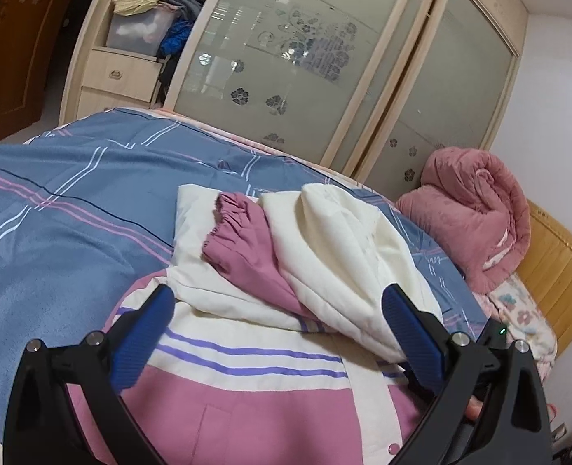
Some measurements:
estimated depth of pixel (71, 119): 32.6 inches
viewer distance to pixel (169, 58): 32.4 inches
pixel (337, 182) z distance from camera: 39.8 inches
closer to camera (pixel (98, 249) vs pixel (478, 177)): pixel (98, 249)
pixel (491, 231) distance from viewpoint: 29.3 inches
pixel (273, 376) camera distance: 8.0 inches
